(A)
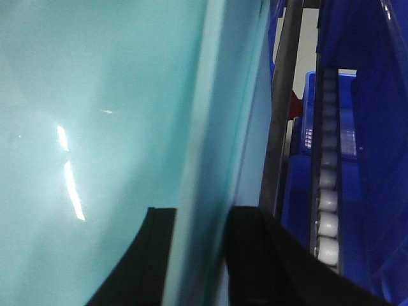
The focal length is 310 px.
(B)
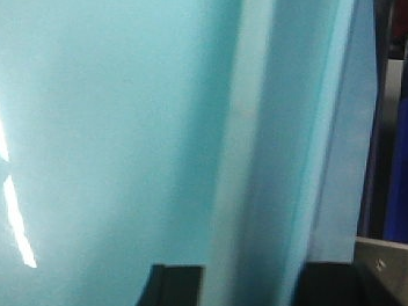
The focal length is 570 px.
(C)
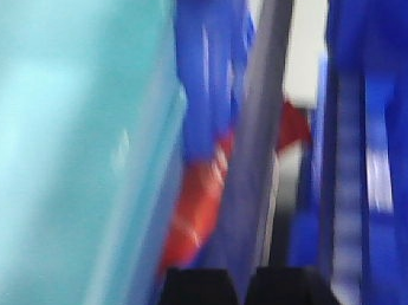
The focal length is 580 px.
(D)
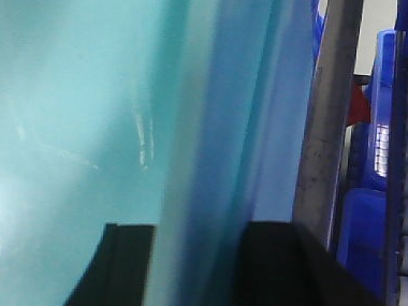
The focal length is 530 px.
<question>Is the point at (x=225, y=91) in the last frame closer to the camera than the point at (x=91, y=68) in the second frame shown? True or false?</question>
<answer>True</answer>
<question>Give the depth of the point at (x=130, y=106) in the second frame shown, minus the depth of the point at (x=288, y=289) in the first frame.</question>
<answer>135 mm</answer>
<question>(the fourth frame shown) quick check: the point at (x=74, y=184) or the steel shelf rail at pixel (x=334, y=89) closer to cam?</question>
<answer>The point at (x=74, y=184)</answer>
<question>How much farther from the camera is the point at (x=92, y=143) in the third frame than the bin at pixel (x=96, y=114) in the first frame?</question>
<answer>195 mm</answer>
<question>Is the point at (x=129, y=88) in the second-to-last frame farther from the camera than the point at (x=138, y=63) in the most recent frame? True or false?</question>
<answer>True</answer>
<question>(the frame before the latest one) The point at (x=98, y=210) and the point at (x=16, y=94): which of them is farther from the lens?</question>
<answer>The point at (x=16, y=94)</answer>
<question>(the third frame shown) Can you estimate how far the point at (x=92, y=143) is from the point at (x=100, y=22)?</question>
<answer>~85 mm</answer>
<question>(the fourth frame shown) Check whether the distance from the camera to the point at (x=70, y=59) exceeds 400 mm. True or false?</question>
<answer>False</answer>
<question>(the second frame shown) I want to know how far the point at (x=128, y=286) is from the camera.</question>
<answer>~190 mm</answer>
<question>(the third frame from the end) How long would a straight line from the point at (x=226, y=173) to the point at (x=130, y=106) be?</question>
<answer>~120 mm</answer>
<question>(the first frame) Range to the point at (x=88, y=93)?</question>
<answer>~222 mm</answer>
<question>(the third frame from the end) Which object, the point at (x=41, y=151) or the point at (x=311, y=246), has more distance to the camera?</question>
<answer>The point at (x=41, y=151)</answer>
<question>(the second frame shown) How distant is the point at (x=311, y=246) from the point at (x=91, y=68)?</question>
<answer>~115 mm</answer>
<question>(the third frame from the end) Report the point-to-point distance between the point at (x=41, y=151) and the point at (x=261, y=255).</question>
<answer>~130 mm</answer>
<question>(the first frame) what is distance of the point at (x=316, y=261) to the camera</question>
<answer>~76 mm</answer>
